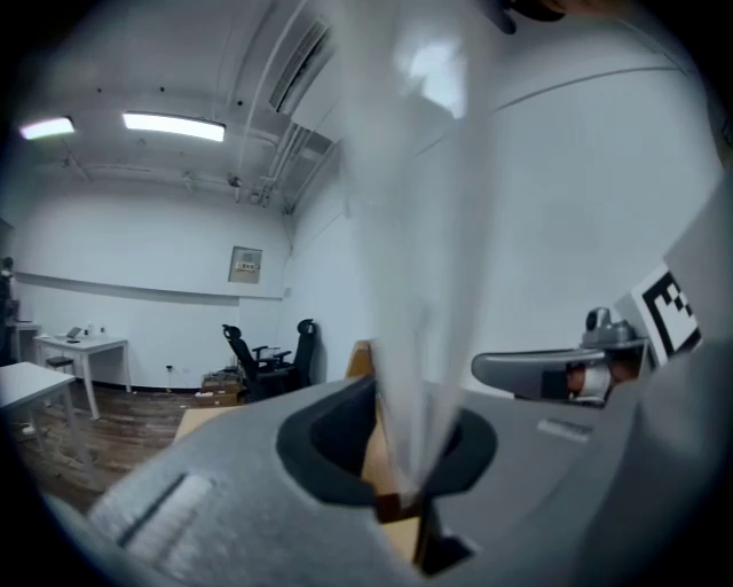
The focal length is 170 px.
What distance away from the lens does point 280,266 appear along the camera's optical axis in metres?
2.509

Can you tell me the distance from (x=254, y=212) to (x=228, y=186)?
0.569 m

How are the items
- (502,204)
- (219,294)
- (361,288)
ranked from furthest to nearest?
1. (219,294)
2. (361,288)
3. (502,204)

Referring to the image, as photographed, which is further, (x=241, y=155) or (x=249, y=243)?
(x=249, y=243)

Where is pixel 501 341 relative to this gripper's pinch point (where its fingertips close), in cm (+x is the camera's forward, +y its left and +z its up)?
(41.9, -46.3, -12.6)

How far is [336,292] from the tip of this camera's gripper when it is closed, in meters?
1.341

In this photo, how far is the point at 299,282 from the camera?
6.977 feet

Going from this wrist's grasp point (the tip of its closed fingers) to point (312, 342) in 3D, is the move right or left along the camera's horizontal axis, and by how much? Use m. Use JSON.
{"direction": "left", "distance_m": 0.536}

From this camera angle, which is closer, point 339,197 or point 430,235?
point 430,235

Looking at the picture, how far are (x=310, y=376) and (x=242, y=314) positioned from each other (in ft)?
4.513

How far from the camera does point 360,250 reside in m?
1.245

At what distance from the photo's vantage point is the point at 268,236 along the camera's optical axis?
2419 mm

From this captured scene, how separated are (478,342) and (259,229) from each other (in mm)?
2988

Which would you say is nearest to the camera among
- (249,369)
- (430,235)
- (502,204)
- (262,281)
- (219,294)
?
(502,204)

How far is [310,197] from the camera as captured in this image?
219.2 cm

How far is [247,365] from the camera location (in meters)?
1.514

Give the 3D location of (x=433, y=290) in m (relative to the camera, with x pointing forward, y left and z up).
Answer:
(0.748, -0.280, 0.005)

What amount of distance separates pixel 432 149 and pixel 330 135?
1.043 metres

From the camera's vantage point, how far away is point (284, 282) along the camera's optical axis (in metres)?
2.521

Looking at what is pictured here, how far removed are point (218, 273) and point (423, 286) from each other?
2621 mm

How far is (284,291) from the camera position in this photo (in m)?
2.491

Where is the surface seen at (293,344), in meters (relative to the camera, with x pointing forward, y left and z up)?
(2.068, 0.991, -0.681)

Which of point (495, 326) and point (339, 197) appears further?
point (339, 197)

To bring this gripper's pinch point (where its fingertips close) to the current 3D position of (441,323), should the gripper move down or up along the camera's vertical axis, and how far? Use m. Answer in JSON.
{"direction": "down", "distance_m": 0.084}

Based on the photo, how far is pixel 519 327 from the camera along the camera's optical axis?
48.7cm

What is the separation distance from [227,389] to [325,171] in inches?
119.01

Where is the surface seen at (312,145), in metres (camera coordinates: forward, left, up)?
(1.624, 0.692, 1.733)
